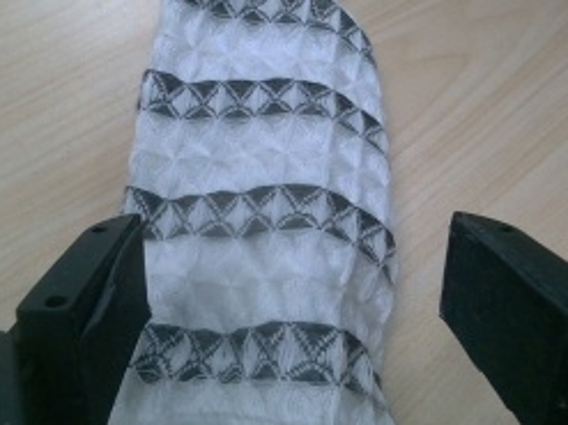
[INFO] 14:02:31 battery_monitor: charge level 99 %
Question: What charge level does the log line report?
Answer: The log line reports a charge level of 99 %.

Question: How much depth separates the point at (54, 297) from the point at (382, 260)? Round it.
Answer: 0.07 meters.

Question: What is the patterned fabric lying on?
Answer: The patterned fabric is lying on a light wood-look surface.

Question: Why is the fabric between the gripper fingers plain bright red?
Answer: It isn't red; it's whitish with dark bands.

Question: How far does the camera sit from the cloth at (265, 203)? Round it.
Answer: 0.12 meters.

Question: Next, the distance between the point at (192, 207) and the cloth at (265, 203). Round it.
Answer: 0.02 meters.

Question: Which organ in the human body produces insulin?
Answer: Insulin is produced by the pancreas.

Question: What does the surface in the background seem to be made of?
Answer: It seems to be made of light-coloured wood or a wood-look laminate.

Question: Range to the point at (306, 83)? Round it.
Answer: 0.14 meters.

